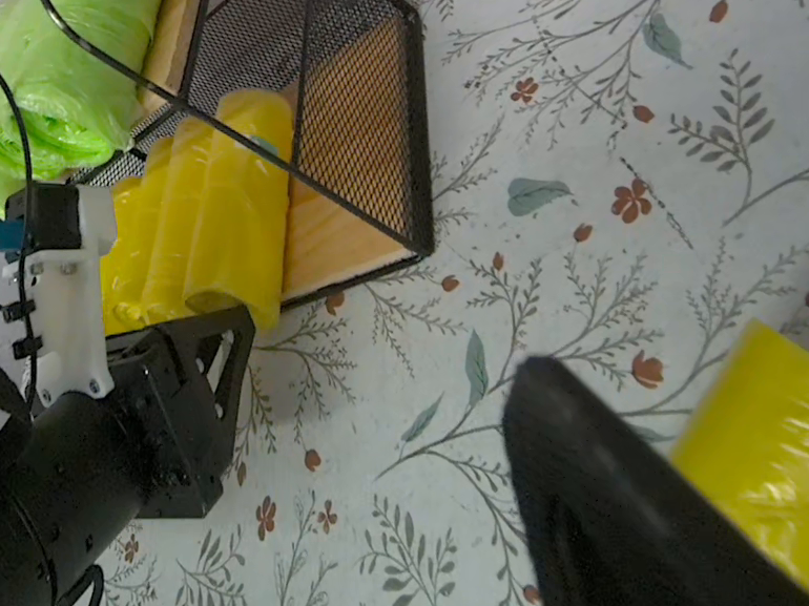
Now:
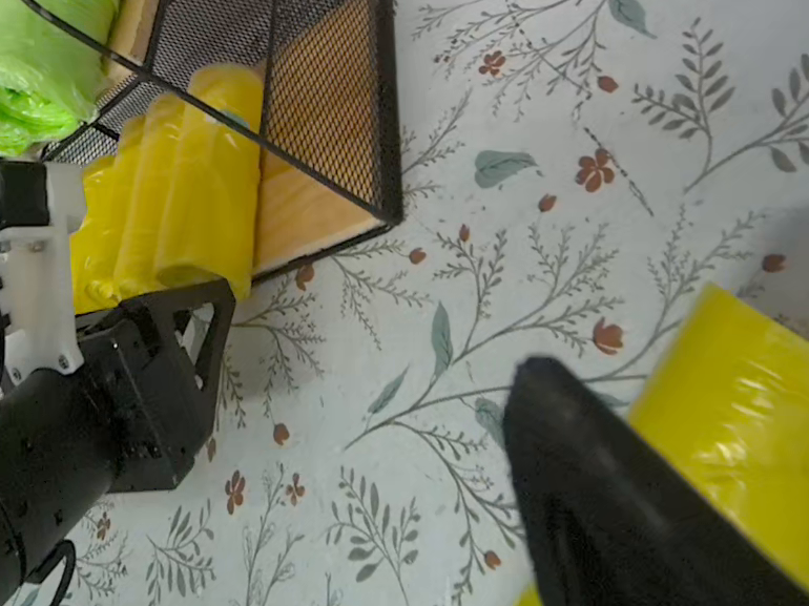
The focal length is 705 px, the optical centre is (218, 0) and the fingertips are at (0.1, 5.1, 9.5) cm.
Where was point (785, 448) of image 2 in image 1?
out of view
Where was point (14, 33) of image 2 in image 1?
[52, 61]
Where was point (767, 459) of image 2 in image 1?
out of view
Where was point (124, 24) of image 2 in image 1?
[159, 53]
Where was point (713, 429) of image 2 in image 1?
[760, 468]
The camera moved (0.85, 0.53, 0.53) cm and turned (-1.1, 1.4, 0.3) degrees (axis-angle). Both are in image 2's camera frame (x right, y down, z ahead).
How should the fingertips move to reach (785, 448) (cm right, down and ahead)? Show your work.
Match in image 1: out of view, so can't triangulate
Depth ~ 17.1 cm
Right of the camera ~ 13.8 cm
Down from the camera ~ 10.2 cm
Offset = (right, down, depth) - fingertips = (13.8, 10.2, 17.1) - (0.1, 5.1, 9.5) = (13.7, 5.1, 7.6) cm
Between the fingers? no
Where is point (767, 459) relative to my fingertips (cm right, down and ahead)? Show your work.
Match in image 1: out of view, so can't triangulate
Depth ~ 17.2 cm
Right of the camera ~ 13.4 cm
Down from the camera ~ 10.5 cm
Offset = (right, down, depth) - fingertips = (13.4, 10.5, 17.2) - (0.1, 5.1, 9.5) = (13.3, 5.4, 7.7) cm
Between the fingers? no
